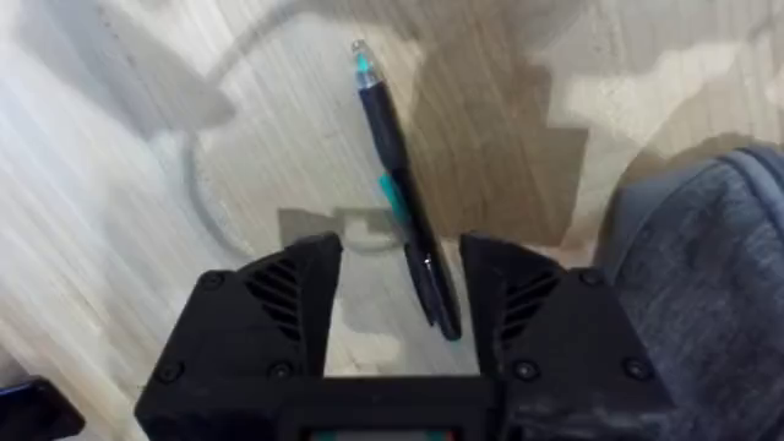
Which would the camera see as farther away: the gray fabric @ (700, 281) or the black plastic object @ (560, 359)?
the gray fabric
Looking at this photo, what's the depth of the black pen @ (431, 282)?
about 208 millimetres
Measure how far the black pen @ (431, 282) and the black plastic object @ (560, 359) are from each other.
about 119 millimetres
